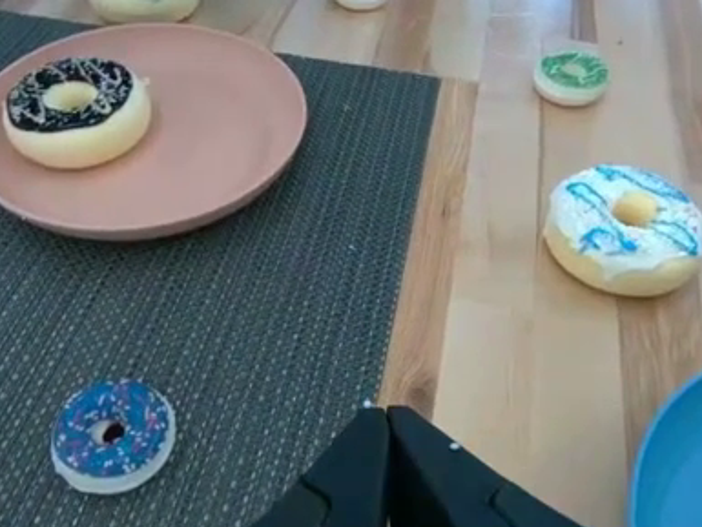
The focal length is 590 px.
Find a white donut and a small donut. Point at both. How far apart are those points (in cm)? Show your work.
White donut: pixel (626, 234), depth: about 29.4 cm
Small donut: pixel (115, 422), depth: about 24.3 cm
Offset in the image plane: about 25.1 cm
Depth offset = 29.4 - 24.3 = 5.1 cm
Total distance = sqrt(offset in the image plane^2 + depth offset^2) = sqrt(25.1^2 + 5.1^2) = 25.6 cm
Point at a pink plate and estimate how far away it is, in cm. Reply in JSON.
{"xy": [212, 154], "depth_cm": 35.3}
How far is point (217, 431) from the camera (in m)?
0.257
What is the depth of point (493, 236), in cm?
33.2
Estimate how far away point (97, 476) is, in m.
0.227
